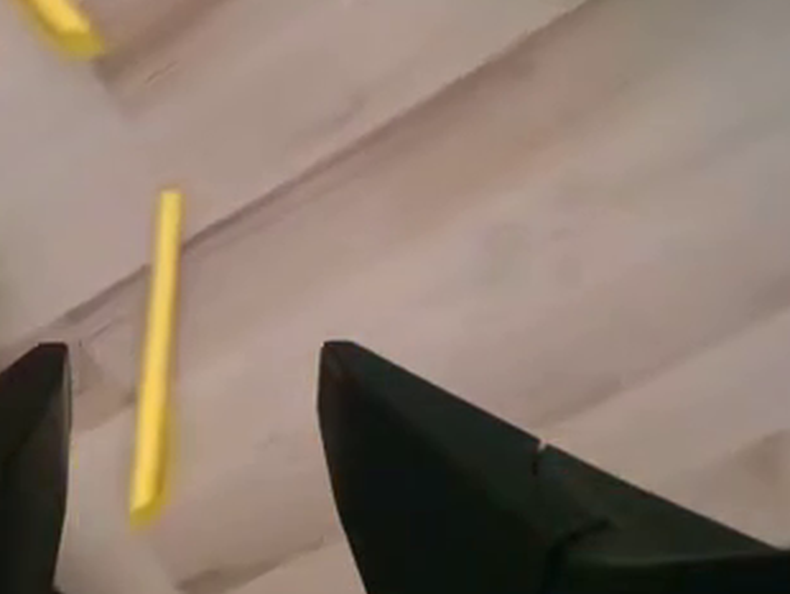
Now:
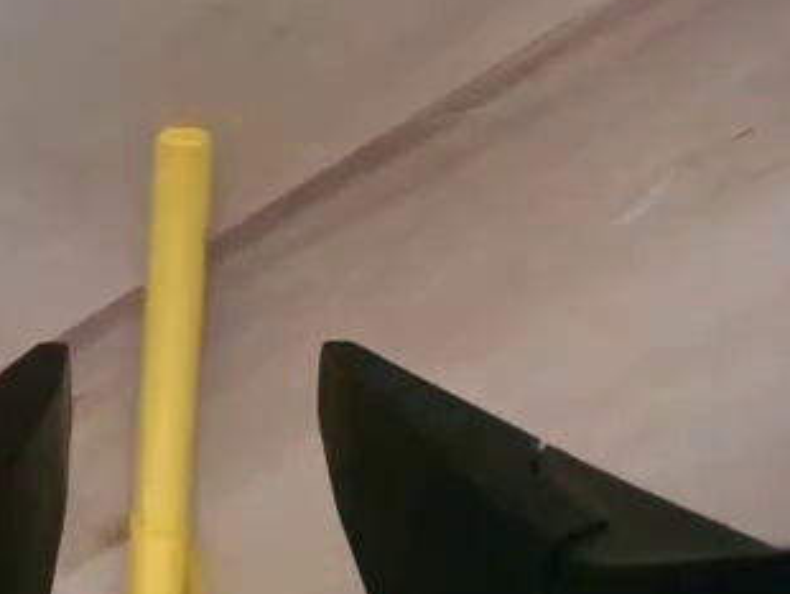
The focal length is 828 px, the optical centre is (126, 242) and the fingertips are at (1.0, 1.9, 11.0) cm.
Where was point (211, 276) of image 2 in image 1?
[181, 261]
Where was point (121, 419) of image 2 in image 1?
[133, 335]
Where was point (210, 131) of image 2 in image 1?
[181, 190]
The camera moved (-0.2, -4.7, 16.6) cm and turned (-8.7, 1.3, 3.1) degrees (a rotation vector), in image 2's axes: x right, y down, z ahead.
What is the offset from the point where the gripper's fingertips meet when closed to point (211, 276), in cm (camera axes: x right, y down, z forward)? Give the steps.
In image 1: (181, 261)
Lens distortion: small
With the camera's turn undone = (181, 261) rotated by (8.7, -1.3, -3.1) degrees = (160, 132)
Disparity in y = 132 - 276 = -144 px
Pixels from centre = 132 - 242 = -110 px
Depth = (focal length * move down - pixels from centre * move ahead) / disparity = (828 * (-4.7) - (-110) * 16.6) / (-144) = (-3891.6 - (-1826)) / (-144) = -2065.6 / (-144) = 14.3 cm
Right of the camera = (x - centre x) * depth / focal length = (211 - 126) * 14.3 / 828 = 1.5 cm
Down from the camera = (y - centre y) * depth / focal length = (276 - 242) * 14.3 / 828 = 0.6 cm
Offset = (right, down, depth) - fingertips = (1.5, 0.6, 14.3) - (1.0, 1.9, 11.0) = (0.5, -1.3, 3.3) cm
Between the fingers? no
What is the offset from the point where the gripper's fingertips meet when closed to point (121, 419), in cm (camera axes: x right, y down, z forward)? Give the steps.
In image 1: (133, 335)
Lens distortion: small
With the camera's turn undone = (133, 335) rotated by (8.7, -1.3, -3.1) degrees = (116, 209)
Disparity in y = 209 - 419 = -210 px
Pixels from centre = 209 - 242 = -33 px
Depth = (focal length * move down - pixels from centre * move ahead) / disparity = (828 * (-4.7) - (-33) * 16.6) / (-210) = (-3891.6 - (-547.8)) / (-210) = -3343.8 / (-210) = 15.9 cm
Right of the camera = (x - centre x) * depth / focal length = (121 - 126) * 15.9 / 828 = -0.1 cm
Down from the camera = (y - centre y) * depth / focal length = (419 - 242) * 15.9 / 828 = 3.4 cm
Offset = (right, down, depth) - fingertips = (-0.1, 3.4, 15.9) - (1.0, 1.9, 11.0) = (-1.1, 1.5, 4.9) cm
Between the fingers? no
